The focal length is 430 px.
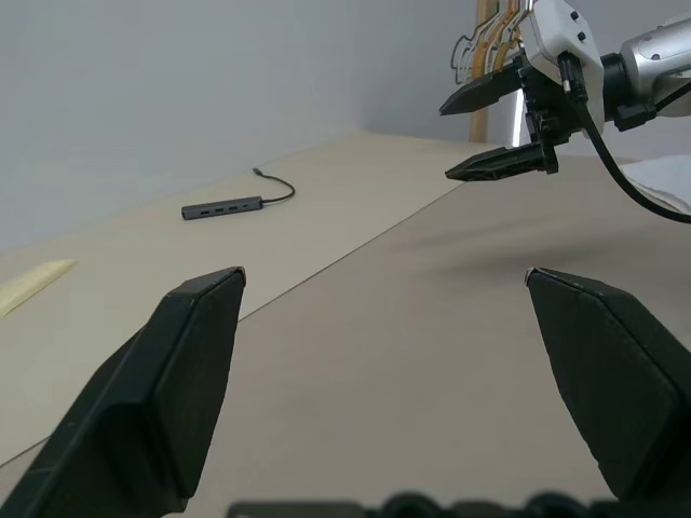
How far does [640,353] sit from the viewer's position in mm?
65

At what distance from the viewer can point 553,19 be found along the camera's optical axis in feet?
0.87

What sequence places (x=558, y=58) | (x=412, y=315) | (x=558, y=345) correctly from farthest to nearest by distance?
(x=412, y=315)
(x=558, y=58)
(x=558, y=345)

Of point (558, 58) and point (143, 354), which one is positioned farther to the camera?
point (558, 58)

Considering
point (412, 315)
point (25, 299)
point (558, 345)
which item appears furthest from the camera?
point (25, 299)

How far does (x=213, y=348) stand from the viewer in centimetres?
7.9

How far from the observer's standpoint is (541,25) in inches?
10.45

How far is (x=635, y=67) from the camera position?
29.2 centimetres

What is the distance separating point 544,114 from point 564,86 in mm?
35

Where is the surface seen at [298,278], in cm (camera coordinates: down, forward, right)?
(1.9, 42.3, -4.6)

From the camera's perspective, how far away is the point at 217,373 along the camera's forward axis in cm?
8.2

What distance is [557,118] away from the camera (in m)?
0.31

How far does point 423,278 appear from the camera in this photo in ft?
1.33

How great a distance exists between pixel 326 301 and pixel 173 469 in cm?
31.6

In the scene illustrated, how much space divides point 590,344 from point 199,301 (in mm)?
72

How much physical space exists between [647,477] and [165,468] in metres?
0.07

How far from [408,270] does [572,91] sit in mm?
209

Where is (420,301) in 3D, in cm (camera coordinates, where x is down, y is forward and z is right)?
(3.6, 36.9, 6.5)

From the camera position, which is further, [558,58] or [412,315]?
[412,315]

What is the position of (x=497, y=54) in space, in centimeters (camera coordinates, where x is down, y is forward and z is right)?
(-34.2, 70.0, 25.1)

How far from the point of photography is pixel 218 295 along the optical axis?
0.08 m

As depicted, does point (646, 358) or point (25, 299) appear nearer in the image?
point (646, 358)
